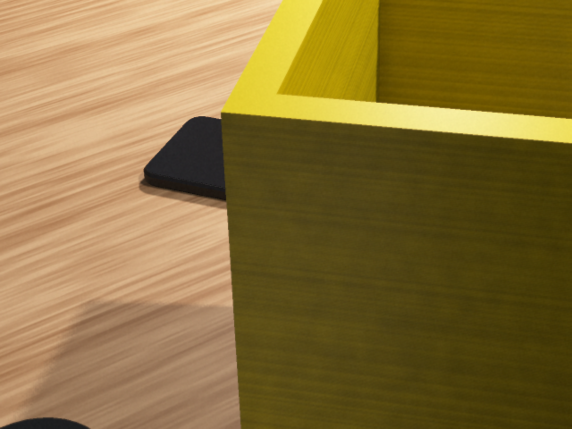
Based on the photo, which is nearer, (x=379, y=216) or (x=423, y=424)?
(x=379, y=216)

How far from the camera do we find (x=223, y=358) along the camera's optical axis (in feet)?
1.930

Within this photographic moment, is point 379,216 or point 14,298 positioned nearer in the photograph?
point 379,216

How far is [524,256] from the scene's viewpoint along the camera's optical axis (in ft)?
1.100

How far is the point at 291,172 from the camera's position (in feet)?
1.107

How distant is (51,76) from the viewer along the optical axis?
32.79 inches

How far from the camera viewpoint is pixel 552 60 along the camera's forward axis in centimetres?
50.6

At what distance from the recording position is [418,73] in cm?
52.3

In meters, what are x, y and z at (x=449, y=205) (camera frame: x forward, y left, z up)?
(0.332, -0.043, 0.002)

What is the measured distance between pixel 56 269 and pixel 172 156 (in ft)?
0.362

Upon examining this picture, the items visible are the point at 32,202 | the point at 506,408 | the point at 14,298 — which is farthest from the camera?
the point at 32,202

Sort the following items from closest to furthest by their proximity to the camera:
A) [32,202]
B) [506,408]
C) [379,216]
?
[379,216]
[506,408]
[32,202]

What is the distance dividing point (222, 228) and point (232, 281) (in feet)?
1.039

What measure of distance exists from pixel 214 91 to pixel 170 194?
12.3 cm

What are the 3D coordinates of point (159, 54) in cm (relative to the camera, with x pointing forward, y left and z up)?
(85.6, 8.6, 10.9)

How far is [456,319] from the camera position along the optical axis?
13.85 inches

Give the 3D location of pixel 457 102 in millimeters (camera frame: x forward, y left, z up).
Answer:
(526, -71, 47)

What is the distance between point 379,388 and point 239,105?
97 mm

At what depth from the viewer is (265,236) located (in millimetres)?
351

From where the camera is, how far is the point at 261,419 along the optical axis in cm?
39.0

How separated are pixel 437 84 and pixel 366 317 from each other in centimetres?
18.9

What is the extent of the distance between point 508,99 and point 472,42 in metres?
0.030

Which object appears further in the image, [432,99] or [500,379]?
[432,99]
